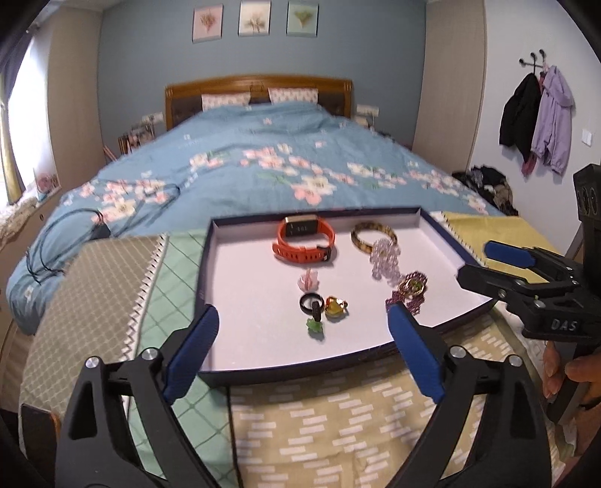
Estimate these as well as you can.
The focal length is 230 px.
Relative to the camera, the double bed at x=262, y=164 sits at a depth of 613 mm.
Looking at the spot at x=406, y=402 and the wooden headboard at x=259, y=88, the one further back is the wooden headboard at x=259, y=88.
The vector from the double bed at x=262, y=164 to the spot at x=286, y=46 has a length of 1892 mm.
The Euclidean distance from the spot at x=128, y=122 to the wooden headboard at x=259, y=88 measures 1471 mm.
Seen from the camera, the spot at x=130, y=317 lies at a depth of 168 mm.
